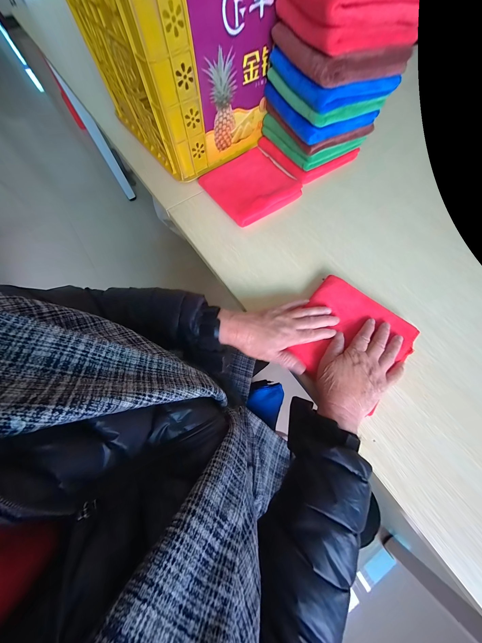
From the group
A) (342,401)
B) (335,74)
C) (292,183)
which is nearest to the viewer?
(342,401)

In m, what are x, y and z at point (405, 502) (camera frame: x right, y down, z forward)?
(0.212, 0.233, 0.284)

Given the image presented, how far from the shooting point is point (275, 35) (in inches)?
15.94

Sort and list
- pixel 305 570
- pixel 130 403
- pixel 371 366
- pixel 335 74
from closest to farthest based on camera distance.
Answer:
pixel 130 403, pixel 305 570, pixel 371 366, pixel 335 74

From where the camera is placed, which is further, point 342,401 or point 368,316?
point 368,316

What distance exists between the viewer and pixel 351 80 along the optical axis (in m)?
0.357

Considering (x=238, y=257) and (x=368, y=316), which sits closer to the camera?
(x=368, y=316)

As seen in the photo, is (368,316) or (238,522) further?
(368,316)

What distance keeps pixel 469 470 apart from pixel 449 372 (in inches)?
5.31

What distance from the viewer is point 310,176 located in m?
0.509

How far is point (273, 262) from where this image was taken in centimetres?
46.0

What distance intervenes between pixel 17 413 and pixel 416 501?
0.425 m

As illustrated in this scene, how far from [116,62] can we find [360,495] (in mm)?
807

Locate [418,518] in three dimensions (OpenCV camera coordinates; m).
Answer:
(0.226, 0.250, 0.279)

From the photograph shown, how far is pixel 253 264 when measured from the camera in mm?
456

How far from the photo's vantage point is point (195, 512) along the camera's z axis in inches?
5.17

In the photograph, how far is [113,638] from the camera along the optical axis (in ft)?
0.287

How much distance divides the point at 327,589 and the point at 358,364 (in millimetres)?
226

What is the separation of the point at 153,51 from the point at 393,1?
350mm

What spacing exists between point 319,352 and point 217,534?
0.258 m

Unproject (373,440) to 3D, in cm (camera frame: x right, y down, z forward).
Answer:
(19.0, 17.1, 31.5)

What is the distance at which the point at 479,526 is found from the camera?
282 millimetres

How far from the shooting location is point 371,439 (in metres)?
0.315
